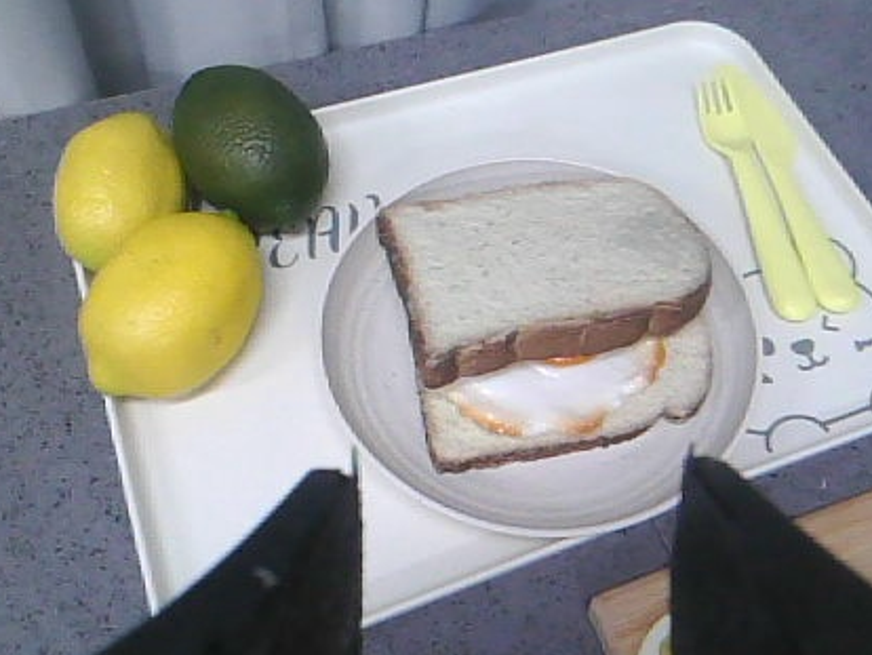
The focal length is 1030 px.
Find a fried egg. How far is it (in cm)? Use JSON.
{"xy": [569, 392], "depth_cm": 44.5}
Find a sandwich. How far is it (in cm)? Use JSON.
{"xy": [550, 293], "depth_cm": 43.6}
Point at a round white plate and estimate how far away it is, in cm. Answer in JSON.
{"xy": [607, 487], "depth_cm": 44.4}
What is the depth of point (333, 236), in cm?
51.2
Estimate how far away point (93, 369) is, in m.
0.423
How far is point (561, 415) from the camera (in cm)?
44.1
